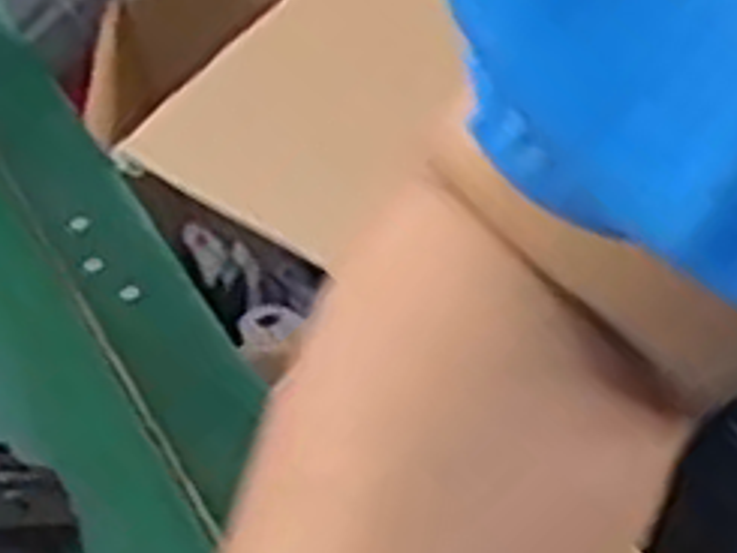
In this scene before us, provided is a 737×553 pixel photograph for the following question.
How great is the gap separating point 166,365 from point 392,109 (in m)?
0.175

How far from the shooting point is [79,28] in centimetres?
151.6

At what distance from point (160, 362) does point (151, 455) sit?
2.65 inches

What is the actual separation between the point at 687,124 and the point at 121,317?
56.8 cm

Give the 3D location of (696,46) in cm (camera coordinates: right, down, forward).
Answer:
(4.5, -3.2, 25.3)

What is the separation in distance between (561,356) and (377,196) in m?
0.557

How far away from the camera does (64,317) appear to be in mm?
816

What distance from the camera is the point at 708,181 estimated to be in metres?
0.261

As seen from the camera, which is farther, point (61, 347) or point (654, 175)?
point (61, 347)

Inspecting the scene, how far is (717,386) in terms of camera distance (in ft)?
1.263

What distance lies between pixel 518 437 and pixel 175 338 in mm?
508

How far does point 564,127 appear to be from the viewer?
0.918 feet

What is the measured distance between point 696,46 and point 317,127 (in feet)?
1.970

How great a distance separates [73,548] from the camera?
679mm

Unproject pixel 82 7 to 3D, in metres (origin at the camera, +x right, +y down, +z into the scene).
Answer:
(-0.244, -0.229, 1.534)

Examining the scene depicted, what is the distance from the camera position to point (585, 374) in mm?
337

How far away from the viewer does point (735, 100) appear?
251 mm

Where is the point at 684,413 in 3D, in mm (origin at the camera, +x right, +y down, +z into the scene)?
(67, 29, 380)

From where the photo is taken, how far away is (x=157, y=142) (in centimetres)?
78.3
